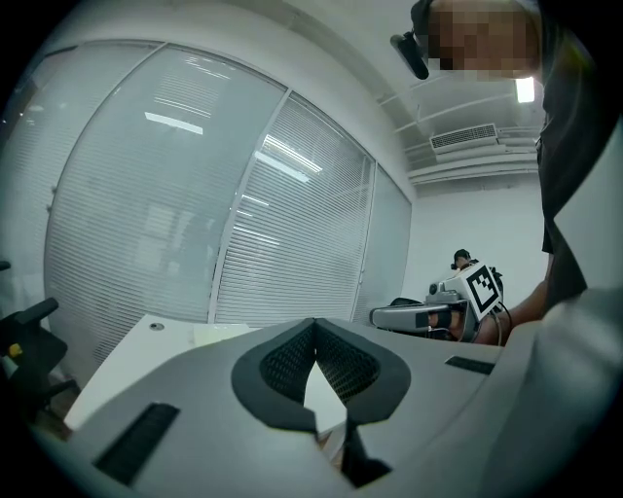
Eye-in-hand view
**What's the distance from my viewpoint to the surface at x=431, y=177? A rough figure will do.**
The surface at x=431, y=177 sits 165 cm from the camera.

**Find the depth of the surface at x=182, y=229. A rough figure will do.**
Measured from the camera, the surface at x=182, y=229 is 52 cm away.

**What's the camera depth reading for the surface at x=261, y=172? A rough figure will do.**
In this image, the depth of the surface at x=261, y=172 is roughly 73 cm.

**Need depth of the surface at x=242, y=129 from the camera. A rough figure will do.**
The distance from the camera to the surface at x=242, y=129 is 63 cm.

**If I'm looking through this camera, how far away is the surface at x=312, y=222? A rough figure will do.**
The estimated depth of the surface at x=312, y=222 from the camera is 93 cm.

